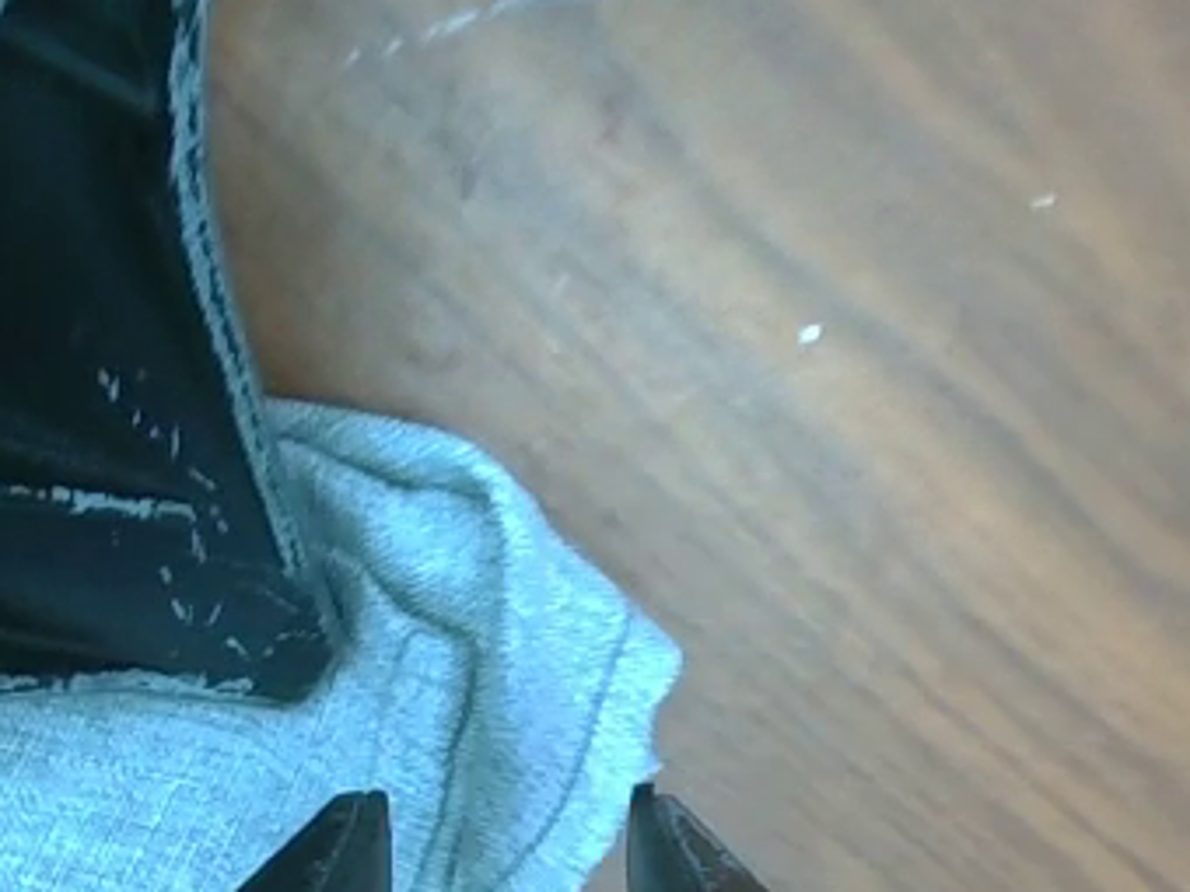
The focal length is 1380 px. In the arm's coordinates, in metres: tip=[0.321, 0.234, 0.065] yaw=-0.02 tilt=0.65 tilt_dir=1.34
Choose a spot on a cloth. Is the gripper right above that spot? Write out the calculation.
Cloth: at (5, 844)
Where the gripper would land: (469, 731)
Gap right in the image ~ -0.060 m
Gap up in the image ~ -0.013 m
Image right, in the arm's axes = (cos(yaw), sin(yaw)) = (cos(-0.02), sin(-0.02)) = (1.000, -0.020)
Image up, in the arm's axes = (-sin(yaw), cos(yaw)) = (0.020, 1.000)
Move = gap right * image right + gap up * image up = -0.060 * (1.000, -0.020) + (-0.013) * (0.020, 1.000) = (-0.060, -0.012) m
New position = tip + move = (0.321, 0.234) + (-0.060, -0.012) = (0.261, 0.222) m
Length of the move = sqrt((-0.060)**2 + (-0.012)**2) = 0.061 m
Lined up (within 0.02 m)? 0.061 >= 0.02, so no
